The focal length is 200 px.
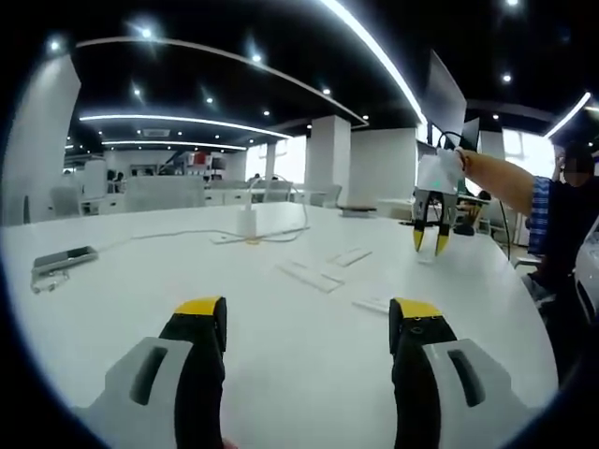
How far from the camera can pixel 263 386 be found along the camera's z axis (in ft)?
0.352

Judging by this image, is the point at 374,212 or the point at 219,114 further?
the point at 219,114

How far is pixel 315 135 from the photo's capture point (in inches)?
177.90

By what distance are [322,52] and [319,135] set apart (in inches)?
93.15

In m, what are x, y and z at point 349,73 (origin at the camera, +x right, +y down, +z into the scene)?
(0.738, -2.520, 2.599)

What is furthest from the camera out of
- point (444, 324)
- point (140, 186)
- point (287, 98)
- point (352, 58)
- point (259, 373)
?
point (287, 98)

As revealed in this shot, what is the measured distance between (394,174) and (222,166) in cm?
487.1

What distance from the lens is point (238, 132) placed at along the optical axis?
203.11 inches

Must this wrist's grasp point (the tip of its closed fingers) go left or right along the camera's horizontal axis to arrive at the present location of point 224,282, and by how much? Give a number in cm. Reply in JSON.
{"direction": "left", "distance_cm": 11.2}

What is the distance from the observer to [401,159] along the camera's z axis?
163.71 inches

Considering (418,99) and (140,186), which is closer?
(140,186)

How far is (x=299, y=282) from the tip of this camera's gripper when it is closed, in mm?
150

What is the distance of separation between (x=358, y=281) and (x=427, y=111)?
2.685ft

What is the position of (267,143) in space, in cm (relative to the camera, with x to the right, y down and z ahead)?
(-120.9, -244.3, 574.8)

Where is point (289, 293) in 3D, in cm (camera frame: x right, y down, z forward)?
(-2.1, 9.2, 24.3)

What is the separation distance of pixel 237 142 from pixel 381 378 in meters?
6.450

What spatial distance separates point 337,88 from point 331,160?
1646mm

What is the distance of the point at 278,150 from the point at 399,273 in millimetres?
6031

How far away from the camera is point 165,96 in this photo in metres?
2.660

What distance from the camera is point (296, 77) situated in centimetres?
279.3

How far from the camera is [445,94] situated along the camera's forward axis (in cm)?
66.5

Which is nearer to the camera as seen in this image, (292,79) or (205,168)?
(292,79)

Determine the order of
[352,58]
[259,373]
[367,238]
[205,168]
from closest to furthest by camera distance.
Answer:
[259,373] < [367,238] < [352,58] < [205,168]

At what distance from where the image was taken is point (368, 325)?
0.181 m

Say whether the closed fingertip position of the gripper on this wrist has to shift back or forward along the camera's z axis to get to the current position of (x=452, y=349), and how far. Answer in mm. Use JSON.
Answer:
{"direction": "back", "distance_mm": 74}

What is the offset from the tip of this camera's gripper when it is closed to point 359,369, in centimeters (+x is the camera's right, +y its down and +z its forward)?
(4.7, 7.2, 0.2)

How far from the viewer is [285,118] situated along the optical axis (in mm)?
4579
